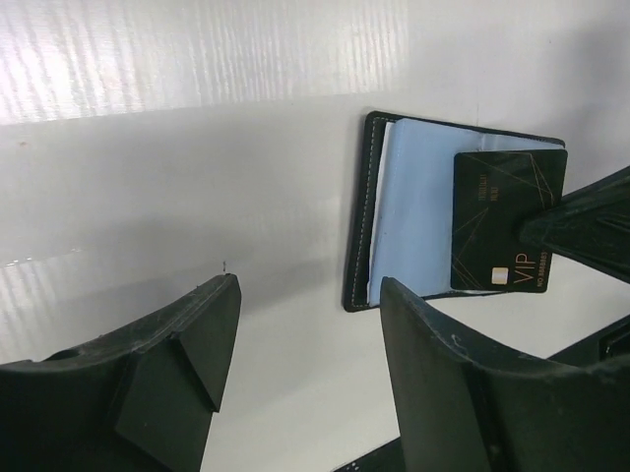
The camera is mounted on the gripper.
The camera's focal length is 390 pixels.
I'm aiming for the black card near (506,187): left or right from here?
Right.
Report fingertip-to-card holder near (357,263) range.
5.5 cm.
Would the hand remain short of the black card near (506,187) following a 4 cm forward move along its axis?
Yep.
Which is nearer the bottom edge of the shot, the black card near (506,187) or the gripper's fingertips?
The gripper's fingertips.
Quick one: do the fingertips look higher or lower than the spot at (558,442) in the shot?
Higher.
